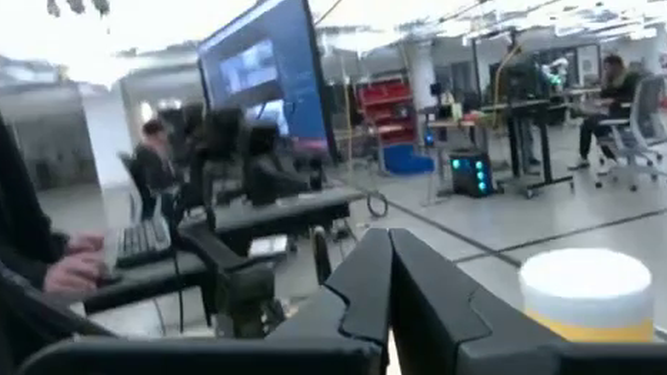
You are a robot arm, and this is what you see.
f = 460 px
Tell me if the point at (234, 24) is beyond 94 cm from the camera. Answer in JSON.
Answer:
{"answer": true}
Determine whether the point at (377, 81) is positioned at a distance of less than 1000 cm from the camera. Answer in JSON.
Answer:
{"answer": true}
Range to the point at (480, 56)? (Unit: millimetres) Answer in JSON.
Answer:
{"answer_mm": 5708}
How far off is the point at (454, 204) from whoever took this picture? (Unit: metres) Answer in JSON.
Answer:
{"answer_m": 5.240}
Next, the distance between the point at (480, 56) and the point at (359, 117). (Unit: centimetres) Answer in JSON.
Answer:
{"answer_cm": 171.0}
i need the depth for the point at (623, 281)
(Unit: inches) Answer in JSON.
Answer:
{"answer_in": 14.8}
